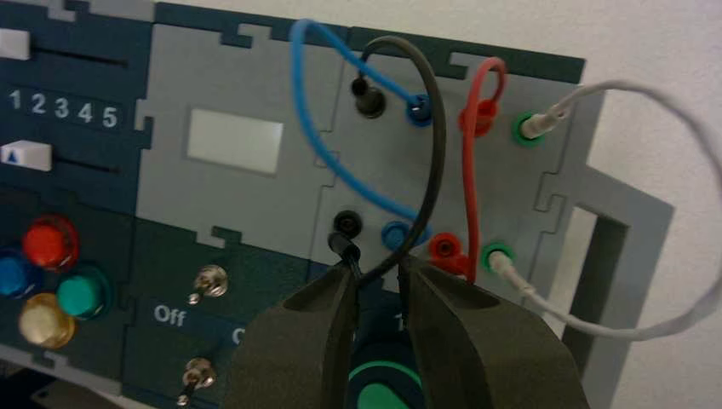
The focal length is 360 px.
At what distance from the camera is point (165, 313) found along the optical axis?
0.641 feet

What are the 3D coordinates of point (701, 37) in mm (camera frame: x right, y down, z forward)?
(198, -95, 208)

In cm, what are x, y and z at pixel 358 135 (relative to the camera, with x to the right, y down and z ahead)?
(-0.1, -3.1, 16.5)

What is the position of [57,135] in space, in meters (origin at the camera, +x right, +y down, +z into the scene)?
(-0.164, -0.037, 0.195)

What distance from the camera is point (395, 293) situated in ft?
0.56

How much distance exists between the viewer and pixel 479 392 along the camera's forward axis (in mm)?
70

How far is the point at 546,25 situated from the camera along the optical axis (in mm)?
222

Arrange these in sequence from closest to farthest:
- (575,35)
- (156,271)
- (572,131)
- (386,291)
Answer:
(572,131), (386,291), (156,271), (575,35)

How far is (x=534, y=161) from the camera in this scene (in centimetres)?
15.2

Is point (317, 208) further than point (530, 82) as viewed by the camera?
Yes

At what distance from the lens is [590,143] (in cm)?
14.7

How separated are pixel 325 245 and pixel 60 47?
0.572 ft

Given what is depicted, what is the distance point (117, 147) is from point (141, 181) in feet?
0.07

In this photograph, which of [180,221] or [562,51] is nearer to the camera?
[180,221]

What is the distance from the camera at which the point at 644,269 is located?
148mm

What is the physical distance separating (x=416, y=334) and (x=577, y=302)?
10.4 centimetres

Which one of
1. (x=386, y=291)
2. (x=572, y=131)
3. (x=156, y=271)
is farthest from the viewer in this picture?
(x=156, y=271)

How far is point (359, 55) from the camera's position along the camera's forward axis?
6.32 inches

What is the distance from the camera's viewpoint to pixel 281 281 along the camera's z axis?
0.591 ft

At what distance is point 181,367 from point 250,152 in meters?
0.12

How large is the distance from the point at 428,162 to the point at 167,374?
18.3cm

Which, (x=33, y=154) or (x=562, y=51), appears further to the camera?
(x=562, y=51)

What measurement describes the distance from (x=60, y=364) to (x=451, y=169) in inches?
9.92
